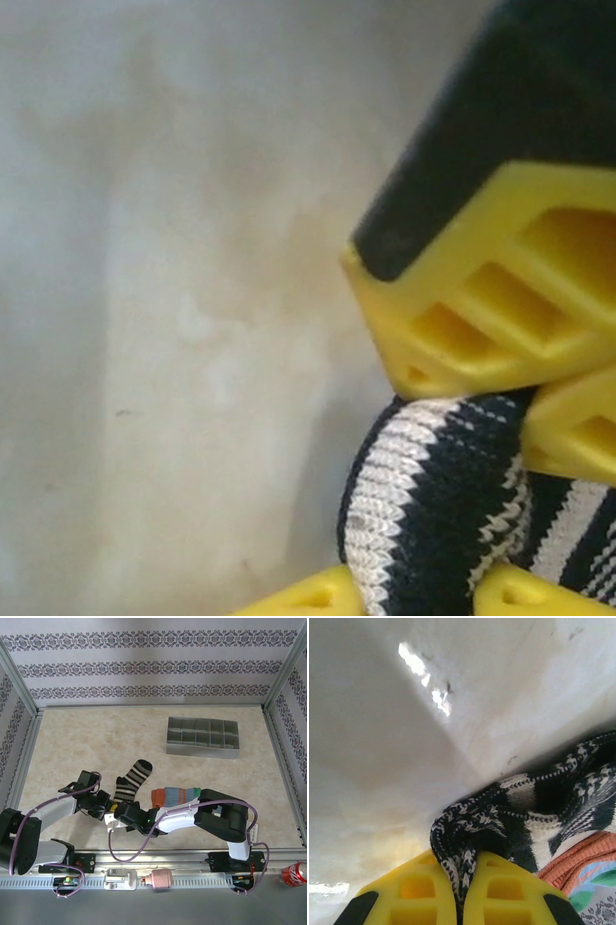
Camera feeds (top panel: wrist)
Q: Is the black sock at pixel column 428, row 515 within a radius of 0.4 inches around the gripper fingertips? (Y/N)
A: N.
